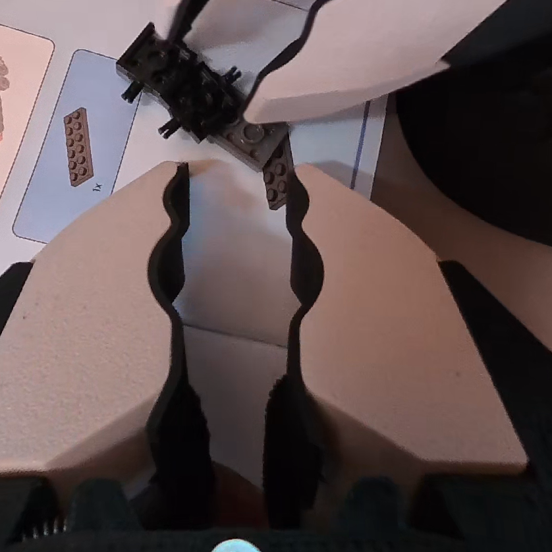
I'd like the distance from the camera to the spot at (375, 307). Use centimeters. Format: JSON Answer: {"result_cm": 8.7}
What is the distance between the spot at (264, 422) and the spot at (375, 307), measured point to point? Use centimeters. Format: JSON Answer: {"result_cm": 6.9}
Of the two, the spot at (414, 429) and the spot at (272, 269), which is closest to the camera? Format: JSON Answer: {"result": "spot at (414, 429)"}
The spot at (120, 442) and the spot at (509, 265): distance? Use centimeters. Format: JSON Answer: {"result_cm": 13.8}
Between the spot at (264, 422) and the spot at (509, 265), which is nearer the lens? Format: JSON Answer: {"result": "spot at (264, 422)"}
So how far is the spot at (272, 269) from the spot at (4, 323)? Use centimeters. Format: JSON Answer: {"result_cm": 7.9}
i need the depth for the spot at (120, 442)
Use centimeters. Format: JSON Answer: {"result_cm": 6.8}
